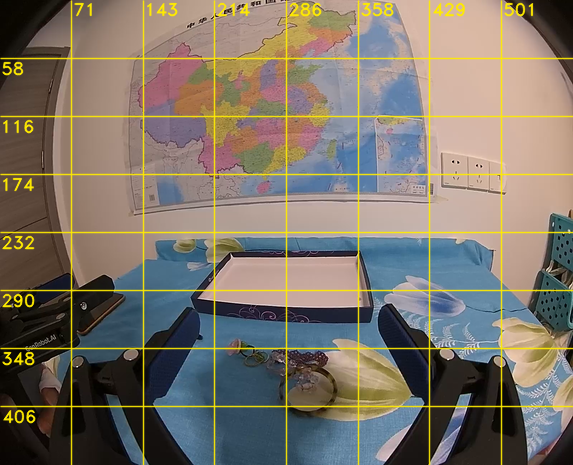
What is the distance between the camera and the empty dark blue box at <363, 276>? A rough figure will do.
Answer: about 15 inches
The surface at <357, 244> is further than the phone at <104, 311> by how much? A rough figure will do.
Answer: about 8 inches
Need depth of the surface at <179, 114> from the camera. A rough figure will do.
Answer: about 20 inches
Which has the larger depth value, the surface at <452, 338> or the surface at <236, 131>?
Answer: the surface at <236, 131>
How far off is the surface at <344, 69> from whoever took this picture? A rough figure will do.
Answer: about 15 inches
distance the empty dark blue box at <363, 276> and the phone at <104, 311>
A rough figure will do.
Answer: about 21 inches
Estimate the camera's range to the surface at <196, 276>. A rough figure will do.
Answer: about 19 inches
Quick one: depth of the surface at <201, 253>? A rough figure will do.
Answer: about 24 inches
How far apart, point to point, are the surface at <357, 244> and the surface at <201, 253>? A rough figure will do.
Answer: about 17 inches
